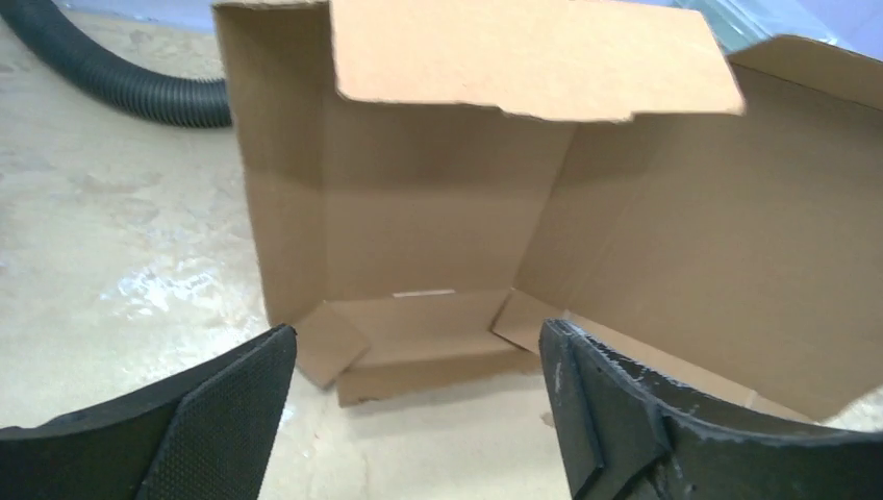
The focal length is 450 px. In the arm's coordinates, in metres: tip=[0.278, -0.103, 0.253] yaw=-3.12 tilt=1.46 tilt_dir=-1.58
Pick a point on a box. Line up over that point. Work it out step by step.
Box: pixel (516, 172)
Where the gripper would land: (350, 461)
Error right in the picture ≈ 0.087 m
Error up in the picture ≈ 0.178 m
Picture right, in the arm's axes = (cos(yaw), sin(yaw)) = (cos(-3.12), sin(-3.12)) = (-1.000, -0.022)
Picture up, in the arm's axes = (-sin(yaw), cos(yaw)) = (0.022, -1.000)
Move = error right × picture right + error up × picture up = 0.087 × (-1.000, -0.022) + 0.178 × (0.022, -1.000) = (-0.083, -0.180) m
Goal = tip + move = (0.278, -0.103) + (-0.083, -0.180) = (0.195, -0.283) m
Length of the move = √((-0.083)² + (-0.180)²) = 0.198 m
Lined up before moving (within 0.02 m)? 0.198 ≥ 0.02, so no
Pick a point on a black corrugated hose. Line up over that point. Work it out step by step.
Black corrugated hose: pixel (170, 99)
Where the gripper would land: (350, 461)
Error right in the picture ≈ -0.213 m
Error up in the picture ≈ 0.300 m
Picture right, in the arm's axes = (cos(yaw), sin(yaw)) = (cos(-3.12), sin(-3.12)) = (-1.000, -0.022)
Picture up, in the arm's axes = (-sin(yaw), cos(yaw)) = (0.022, -1.000)
Move = error right × picture right + error up × picture up = -0.213 × (-1.000, -0.022) + 0.300 × (0.022, -1.000) = (0.220, -0.295) m
Goal = tip + move = (0.278, -0.103) + (0.220, -0.295) = (0.498, -0.398) m
Length of the move = √(0.220² + (-0.295)²) = 0.368 m
Lined up before moving (within 0.02 m)? 0.368 ≥ 0.02, so no
